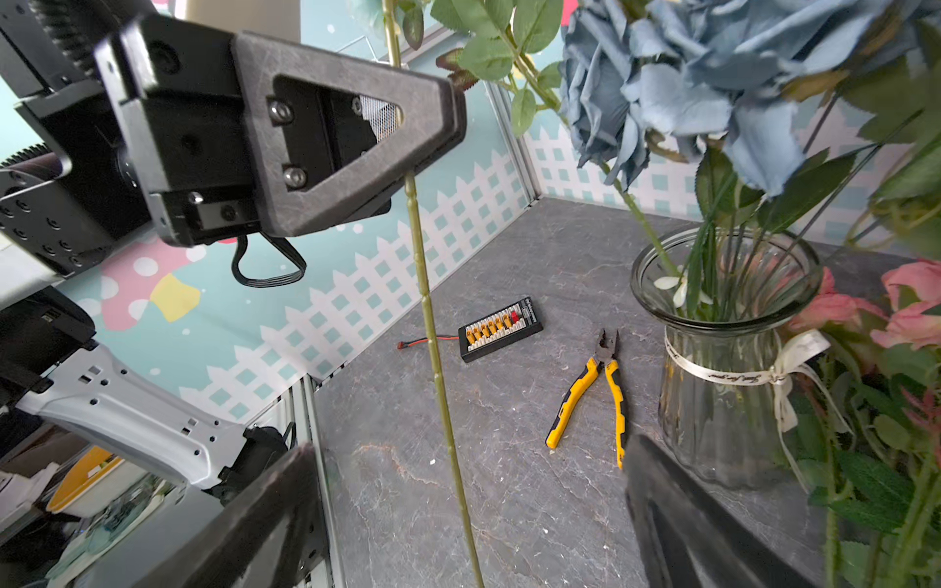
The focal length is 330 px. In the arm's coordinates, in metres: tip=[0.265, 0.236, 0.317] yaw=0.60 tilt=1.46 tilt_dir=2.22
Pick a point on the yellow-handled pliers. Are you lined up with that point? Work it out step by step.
Yellow-handled pliers: pixel (603, 360)
Where the gripper would land, going straight down: below the picture
Offset right in the picture ≈ 0.073 m
Offset up in the picture ≈ 0.260 m
Picture right, in the arm's axes = (cos(yaw), sin(yaw)) = (cos(0.60), sin(0.60)) = (0.825, 0.565)
Picture up, in the arm's axes = (-sin(yaw), cos(yaw)) = (-0.565, 0.825)
Move = offset right * picture right + offset up * picture up = 0.073 * (0.825, 0.565) + 0.260 * (-0.565, 0.825) = (-0.087, 0.256) m
Target = tip + move = (0.265, 0.236) + (-0.087, 0.256) = (0.178, 0.492) m
Distance to move = sqrt((-0.087)^2 + 0.256^2) = 0.270 m
Lined up (within 0.02 m)? 0.270 >= 0.02, so no
